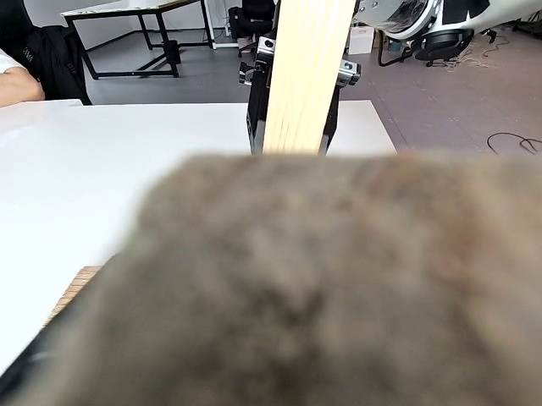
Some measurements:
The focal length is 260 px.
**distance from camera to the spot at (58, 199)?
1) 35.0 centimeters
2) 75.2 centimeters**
1

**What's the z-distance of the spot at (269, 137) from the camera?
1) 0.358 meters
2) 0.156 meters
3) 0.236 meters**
2

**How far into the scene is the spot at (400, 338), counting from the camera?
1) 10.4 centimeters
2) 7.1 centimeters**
2

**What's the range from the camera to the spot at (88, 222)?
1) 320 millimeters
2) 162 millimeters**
1

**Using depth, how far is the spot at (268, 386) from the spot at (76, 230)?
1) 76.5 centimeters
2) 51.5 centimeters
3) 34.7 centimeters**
3

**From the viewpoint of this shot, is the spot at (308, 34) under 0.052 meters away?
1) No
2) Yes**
1

